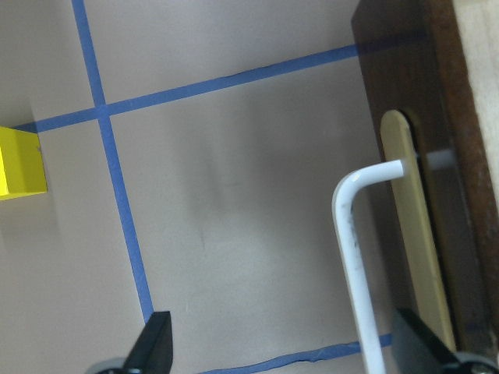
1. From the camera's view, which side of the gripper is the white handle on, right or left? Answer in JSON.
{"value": "right"}
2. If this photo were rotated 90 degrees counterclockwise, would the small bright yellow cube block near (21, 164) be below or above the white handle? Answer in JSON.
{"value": "below"}
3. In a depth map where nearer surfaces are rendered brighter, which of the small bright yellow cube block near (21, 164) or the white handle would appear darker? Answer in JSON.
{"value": "the small bright yellow cube block"}
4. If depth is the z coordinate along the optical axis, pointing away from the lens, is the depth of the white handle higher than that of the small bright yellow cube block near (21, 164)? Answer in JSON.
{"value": "no"}
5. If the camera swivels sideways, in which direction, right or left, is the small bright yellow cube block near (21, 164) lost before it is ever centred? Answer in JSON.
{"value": "right"}
